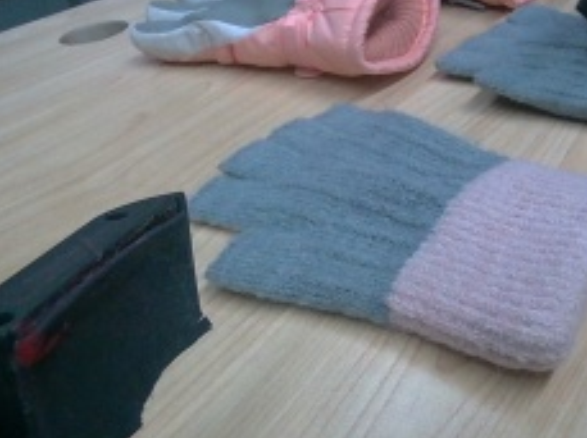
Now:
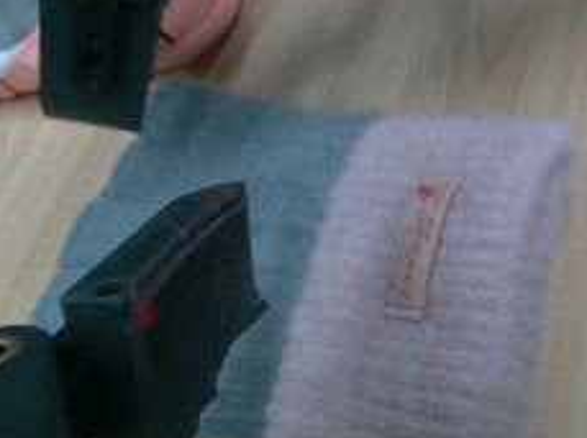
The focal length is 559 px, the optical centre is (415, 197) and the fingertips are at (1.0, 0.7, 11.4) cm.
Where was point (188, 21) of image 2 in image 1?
[383, 53]
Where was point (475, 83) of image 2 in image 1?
out of view
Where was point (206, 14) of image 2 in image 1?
[397, 54]
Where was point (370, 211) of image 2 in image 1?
[489, 204]
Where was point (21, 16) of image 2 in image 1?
[270, 10]
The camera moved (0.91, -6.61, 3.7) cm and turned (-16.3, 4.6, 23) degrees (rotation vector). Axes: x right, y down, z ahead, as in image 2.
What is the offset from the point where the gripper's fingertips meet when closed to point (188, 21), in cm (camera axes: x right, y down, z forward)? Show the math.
In image 1: (383, 53)
Lens distortion: small
Without the rotation = (383, 53) rotated by (16.3, -4.6, -23) degrees = (236, -96)
Shift in y = -96 - 21 = -117 px
Pixels from centre = -96 - 197 = -293 px
Depth = (focal length × move down - pixels from centre × move ahead) / shift = (559 × (-6.61) - (-293) × 3.7) / (-117) = (-3694.99 - (-1084.1)) / (-117) = -2610.89 / (-117) = 22.3 cm
Right of the camera = (x - centre x) × depth / focal length = (188 - 415) × 22.3 / 559 = -9.1 cm
Down from the camera = (y - centre y) × depth / focal length = (21 - 197) × 22.3 / 559 = -7.0 cm
From the fingertips = (right, down, depth) - fingertips = (-9.1, -7.0, 22.3) - (1.0, 0.7, 11.4) = (-10.1, -7.7, 10.9) cm
Between the fingers? no
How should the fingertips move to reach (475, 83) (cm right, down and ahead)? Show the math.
In image 1: out of view, so can't triangulate
Depth by eye ≈ 18.2 cm
Right of the camera = (x - centre x) × depth / focal length = (475 - 415) × 18.2 / 559 = 2.0 cm
Down from the camera = (y - centre y) × depth / focal length = (83 - 197) × 18.2 / 559 = -3.7 cm
From the fingertips = (right, down, depth) - fingertips = (2.0, -3.7, 18.2) - (1.0, 0.7, 11.4) = (1.0, -4.4, 6.8) cm
Between the fingers? no
